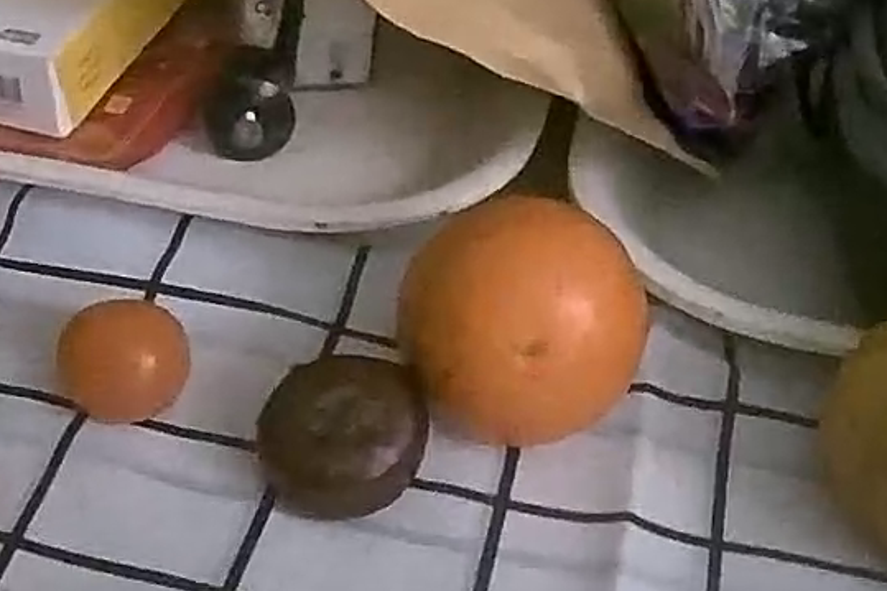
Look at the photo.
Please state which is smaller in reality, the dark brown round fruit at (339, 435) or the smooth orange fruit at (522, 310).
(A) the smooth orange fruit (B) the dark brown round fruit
B
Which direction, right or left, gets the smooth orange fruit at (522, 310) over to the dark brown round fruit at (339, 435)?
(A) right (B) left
B
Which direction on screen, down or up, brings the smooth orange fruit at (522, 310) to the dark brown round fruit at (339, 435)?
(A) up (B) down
B
